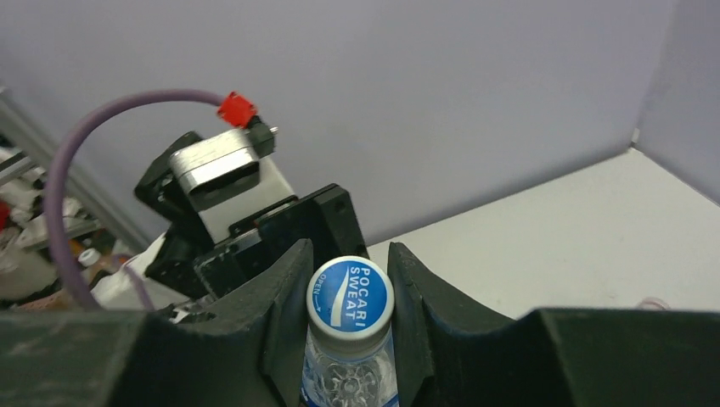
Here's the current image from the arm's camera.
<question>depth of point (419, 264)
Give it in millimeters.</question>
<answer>Roughly 117 millimeters from the viewpoint.</answer>
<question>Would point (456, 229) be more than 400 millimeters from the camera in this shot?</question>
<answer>Yes</answer>
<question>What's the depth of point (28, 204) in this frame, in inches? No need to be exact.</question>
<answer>Around 43 inches.</answer>
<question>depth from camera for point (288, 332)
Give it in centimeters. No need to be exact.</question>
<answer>9 centimeters, roughly.</answer>
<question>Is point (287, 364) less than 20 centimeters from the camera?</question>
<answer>Yes</answer>
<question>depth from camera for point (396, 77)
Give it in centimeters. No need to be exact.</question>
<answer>59 centimeters.</answer>
